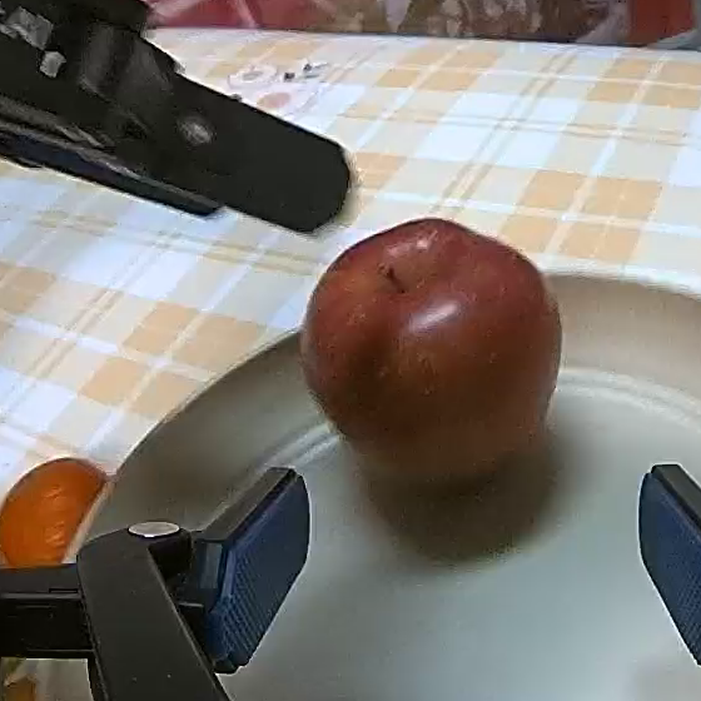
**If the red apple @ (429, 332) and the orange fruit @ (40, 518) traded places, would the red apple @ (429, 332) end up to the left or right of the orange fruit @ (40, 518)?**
left

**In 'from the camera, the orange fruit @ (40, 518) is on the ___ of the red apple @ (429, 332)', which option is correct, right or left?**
left

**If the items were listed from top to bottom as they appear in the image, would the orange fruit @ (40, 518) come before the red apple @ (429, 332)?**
no

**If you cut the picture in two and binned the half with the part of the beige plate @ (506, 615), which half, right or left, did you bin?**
right

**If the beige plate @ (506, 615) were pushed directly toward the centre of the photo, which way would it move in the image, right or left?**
left

